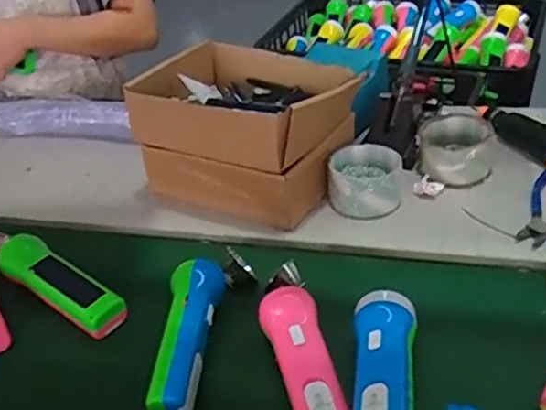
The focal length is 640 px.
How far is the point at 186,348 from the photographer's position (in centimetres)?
54.8

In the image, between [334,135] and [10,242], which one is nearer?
[10,242]

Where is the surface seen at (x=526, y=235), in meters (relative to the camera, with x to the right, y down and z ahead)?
(0.264, 0.032, 0.667)

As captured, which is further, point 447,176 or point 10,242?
point 447,176

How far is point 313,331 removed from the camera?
0.54 m

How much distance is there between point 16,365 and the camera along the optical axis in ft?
2.21

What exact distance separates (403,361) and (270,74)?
1.513 ft

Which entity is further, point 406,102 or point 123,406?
point 406,102

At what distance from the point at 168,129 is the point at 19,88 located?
0.51m

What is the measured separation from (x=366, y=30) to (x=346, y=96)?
85.7 centimetres

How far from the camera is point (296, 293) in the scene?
1.895 feet

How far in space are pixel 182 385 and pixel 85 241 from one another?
306 millimetres

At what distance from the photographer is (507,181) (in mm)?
757

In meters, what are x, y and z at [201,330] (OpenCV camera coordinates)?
(-0.064, 0.113, 0.571)

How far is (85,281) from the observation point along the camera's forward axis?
2.182 ft

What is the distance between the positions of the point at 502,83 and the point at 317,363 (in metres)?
1.11

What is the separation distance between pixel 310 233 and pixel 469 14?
3.564ft

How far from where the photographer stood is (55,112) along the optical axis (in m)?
0.96

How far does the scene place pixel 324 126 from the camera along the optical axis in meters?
0.72

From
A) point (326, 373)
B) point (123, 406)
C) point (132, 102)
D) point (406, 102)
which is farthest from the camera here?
point (406, 102)

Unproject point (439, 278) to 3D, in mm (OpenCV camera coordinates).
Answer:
(170, 75, 652)

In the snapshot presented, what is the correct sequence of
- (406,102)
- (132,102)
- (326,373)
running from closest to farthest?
(326,373) → (132,102) → (406,102)

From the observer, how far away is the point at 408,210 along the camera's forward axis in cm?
73.2
